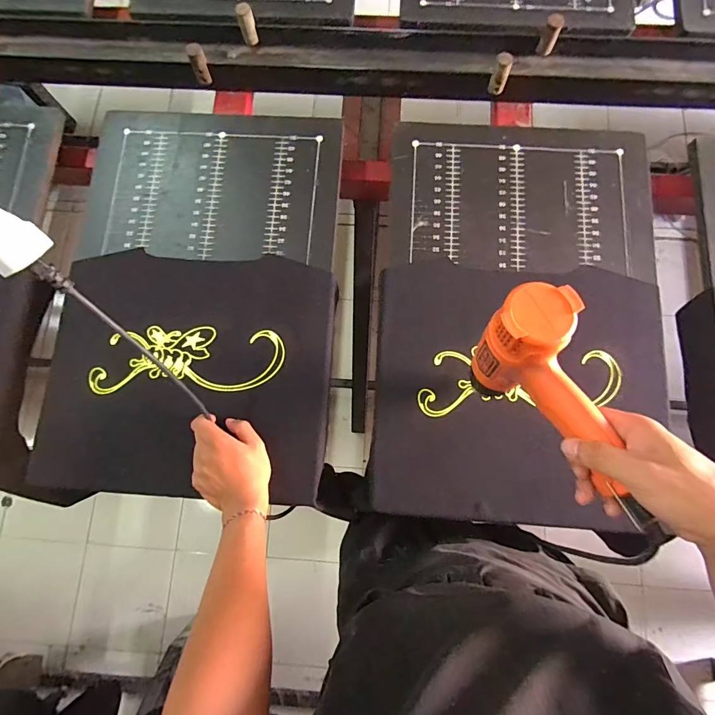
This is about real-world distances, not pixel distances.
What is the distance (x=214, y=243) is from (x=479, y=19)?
2.020 ft

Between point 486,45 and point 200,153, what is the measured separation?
518 mm

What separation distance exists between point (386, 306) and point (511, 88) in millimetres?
442

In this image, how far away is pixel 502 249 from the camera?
1.943 ft

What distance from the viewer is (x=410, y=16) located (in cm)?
68.4

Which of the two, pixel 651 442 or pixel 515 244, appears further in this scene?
pixel 515 244

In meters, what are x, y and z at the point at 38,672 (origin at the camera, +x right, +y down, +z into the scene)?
(-0.981, 0.970, 1.201)

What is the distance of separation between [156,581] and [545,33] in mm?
1851

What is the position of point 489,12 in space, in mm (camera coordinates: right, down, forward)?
(234, -610, 689)

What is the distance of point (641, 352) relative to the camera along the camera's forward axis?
1.841 ft

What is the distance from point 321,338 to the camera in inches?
22.50

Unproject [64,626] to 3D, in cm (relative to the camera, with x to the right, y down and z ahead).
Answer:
(-102.9, 94.3, 136.8)

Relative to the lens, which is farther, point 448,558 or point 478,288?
point 478,288

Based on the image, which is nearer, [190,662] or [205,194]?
[190,662]

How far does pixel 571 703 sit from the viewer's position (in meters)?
0.261

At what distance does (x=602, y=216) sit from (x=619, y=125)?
0.603 feet

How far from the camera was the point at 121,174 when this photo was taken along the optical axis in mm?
631

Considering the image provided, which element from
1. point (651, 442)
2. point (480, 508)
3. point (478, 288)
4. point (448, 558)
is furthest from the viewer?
point (478, 288)

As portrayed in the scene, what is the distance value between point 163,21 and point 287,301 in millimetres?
580

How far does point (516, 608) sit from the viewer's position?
335 mm

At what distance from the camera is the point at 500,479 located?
524 mm

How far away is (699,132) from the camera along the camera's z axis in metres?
0.624

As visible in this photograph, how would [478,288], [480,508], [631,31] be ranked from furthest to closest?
[631,31], [478,288], [480,508]
